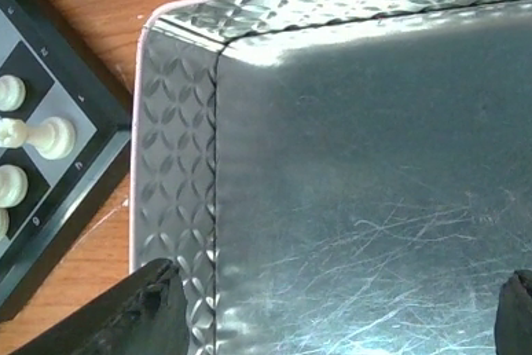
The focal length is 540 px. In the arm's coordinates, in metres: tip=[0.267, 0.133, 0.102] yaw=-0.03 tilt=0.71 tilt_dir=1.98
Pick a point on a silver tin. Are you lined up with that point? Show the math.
Silver tin: at (175, 135)
Where the gripper would land if lowered vertically: (443, 239)
Error right in the image ≈ -0.088 m
Error up in the image ≈ 0.036 m
Image right, in the arm's axes = (cos(yaw), sin(yaw)) = (cos(-0.03), sin(-0.03)) = (1.000, -0.030)
Image up, in the arm's axes = (-sin(yaw), cos(yaw)) = (0.030, 1.000)
Move = error right × image right + error up × image up = -0.088 × (1.000, -0.030) + 0.036 × (0.030, 1.000) = (-0.087, 0.039) m
Target = tip + move = (0.267, 0.133) + (-0.087, 0.039) = (0.180, 0.172) m
Length of the move = √((-0.087)² + 0.039²) = 0.095 m
Lined up (within 0.02 m)? 0.095 ≥ 0.02, so no
